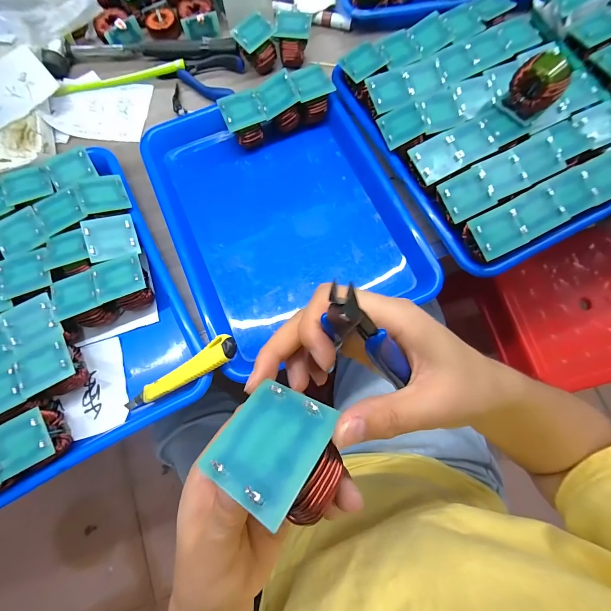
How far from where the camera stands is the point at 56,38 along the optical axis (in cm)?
41.9

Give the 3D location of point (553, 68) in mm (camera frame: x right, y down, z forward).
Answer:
(251, -239, 303)

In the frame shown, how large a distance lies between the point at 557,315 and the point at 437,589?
60.2 centimetres

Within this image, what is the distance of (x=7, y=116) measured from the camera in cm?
38.7

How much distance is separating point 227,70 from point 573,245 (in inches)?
29.39

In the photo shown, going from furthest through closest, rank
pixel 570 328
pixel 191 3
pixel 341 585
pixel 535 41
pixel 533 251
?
pixel 570 328
pixel 191 3
pixel 535 41
pixel 533 251
pixel 341 585

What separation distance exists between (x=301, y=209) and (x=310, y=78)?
15.6 cm

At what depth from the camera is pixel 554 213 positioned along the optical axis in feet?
1.005

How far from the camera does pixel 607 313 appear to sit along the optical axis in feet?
1.972

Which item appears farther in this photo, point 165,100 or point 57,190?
point 165,100

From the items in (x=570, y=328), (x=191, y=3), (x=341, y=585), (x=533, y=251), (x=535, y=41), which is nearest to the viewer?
(x=341, y=585)

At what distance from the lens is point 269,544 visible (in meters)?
0.176

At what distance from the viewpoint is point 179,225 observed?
34.3 centimetres

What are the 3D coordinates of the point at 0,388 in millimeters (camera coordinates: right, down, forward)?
(-284, 77, 280)

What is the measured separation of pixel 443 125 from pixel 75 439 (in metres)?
0.517

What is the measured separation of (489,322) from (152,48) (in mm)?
752

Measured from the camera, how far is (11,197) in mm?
327

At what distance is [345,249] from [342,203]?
0.202ft

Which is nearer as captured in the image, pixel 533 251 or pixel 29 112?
pixel 533 251

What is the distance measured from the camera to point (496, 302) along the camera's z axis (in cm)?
59.7

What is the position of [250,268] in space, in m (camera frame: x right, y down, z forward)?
(-0.063, -0.043, 0.349)

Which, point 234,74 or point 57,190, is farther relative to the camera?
point 234,74

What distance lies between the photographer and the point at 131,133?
40.6 cm
